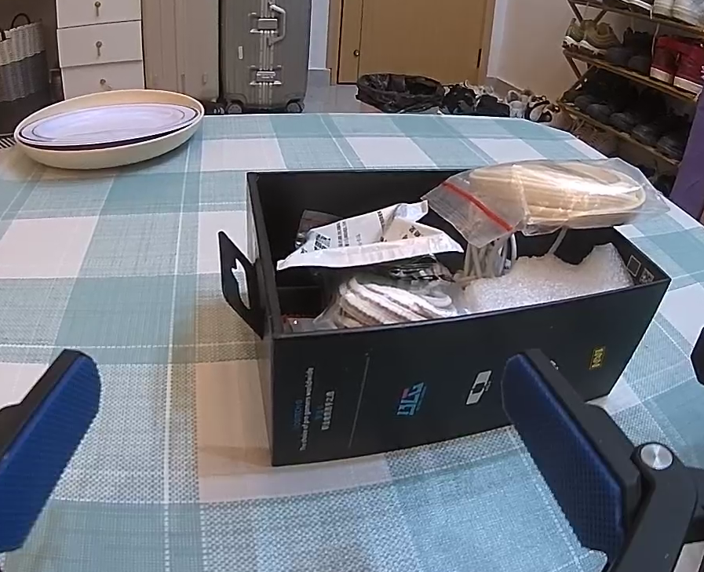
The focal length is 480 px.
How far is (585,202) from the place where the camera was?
18.6 centimetres

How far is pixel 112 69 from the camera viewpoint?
5.087 ft

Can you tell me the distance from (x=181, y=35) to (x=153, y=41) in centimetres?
11.3

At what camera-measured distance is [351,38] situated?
7.227ft

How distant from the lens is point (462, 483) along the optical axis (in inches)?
7.33

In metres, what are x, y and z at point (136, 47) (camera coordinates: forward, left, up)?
(1.529, 0.810, 0.889)

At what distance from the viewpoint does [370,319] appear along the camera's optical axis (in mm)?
167

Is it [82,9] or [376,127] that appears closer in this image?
[376,127]

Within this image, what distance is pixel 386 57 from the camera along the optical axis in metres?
2.319

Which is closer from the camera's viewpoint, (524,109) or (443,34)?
(524,109)

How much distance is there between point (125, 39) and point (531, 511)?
1903 mm

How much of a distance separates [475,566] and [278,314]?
0.396ft

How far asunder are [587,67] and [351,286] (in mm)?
2031

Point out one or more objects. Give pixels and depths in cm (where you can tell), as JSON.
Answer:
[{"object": "shoe rack", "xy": [651, 30], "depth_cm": 126.0}, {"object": "black open box", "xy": [432, 398], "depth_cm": 17.9}, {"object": "white printed pouch", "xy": [369, 238]}]

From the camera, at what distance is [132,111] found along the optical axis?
1.529 feet

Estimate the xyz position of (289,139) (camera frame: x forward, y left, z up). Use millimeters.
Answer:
(470, 63, 148)

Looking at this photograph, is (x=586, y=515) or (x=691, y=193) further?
(x=691, y=193)

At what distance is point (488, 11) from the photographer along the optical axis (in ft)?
7.463
